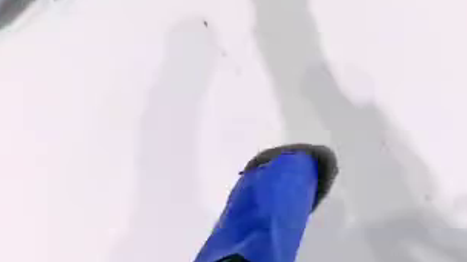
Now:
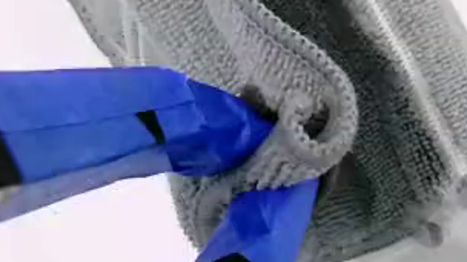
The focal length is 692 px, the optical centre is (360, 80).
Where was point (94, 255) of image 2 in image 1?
out of view
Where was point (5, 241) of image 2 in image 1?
out of view
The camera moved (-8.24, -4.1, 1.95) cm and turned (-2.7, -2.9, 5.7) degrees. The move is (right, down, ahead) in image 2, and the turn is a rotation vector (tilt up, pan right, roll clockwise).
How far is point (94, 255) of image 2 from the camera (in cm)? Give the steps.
Match in image 1: out of view, so can't triangulate
Depth by eye ≈ 24.3 cm
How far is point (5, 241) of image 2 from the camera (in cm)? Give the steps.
Match in image 1: out of view, so can't triangulate
Depth by eye ≈ 26.3 cm
